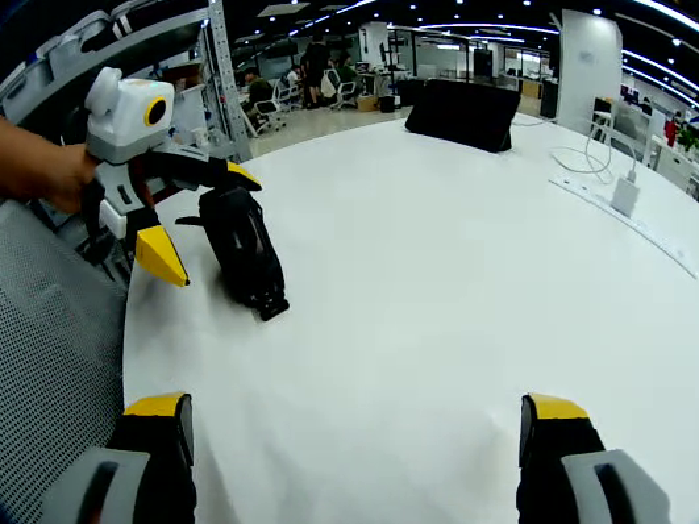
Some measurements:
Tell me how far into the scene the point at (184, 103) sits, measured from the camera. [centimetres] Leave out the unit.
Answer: 89.0
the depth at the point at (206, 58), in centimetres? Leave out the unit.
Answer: 101.6
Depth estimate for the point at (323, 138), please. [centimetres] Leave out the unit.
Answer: 57.0
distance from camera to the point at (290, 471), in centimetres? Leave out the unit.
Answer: 11.6
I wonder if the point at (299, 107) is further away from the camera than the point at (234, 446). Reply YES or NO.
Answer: YES
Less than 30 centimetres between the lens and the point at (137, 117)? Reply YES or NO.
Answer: YES
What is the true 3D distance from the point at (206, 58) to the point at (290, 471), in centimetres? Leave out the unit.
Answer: 163.4
